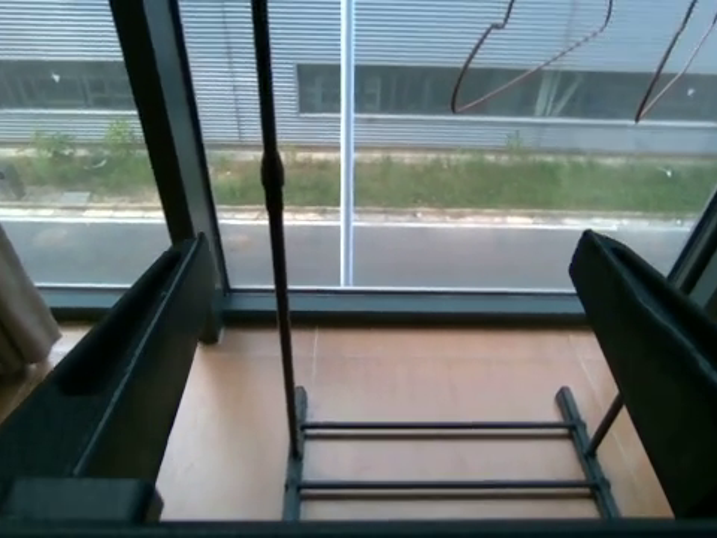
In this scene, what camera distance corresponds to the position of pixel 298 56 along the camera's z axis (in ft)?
3.88

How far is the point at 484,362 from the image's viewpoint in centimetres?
150.5

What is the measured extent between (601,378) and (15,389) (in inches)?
68.13

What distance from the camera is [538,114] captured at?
127.7cm

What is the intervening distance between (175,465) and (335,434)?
0.41 meters

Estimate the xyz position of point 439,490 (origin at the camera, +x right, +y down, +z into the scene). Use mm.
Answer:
(197, 535, 1175)

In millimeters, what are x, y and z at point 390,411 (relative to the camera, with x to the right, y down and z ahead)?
(90, 393, 1347)

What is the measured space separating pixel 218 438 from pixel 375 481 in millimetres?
426

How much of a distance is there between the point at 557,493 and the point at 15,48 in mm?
1700

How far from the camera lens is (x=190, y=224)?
126.4 cm

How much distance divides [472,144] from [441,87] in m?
0.19

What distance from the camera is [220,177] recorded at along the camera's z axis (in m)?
1.39

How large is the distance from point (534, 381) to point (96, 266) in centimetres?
142.2

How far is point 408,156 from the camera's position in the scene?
135.0 centimetres

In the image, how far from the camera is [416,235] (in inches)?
59.98

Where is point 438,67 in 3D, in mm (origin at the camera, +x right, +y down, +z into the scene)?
(197, -495, 1199)

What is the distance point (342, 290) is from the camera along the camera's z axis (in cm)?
165.8

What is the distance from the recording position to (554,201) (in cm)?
144.5
